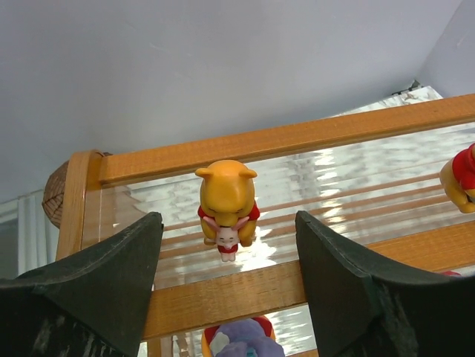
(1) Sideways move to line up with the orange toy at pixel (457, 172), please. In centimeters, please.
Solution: Maybe 11.7 centimeters to the right.
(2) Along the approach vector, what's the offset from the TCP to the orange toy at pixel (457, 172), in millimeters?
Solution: 15 millimeters from the fingertips.
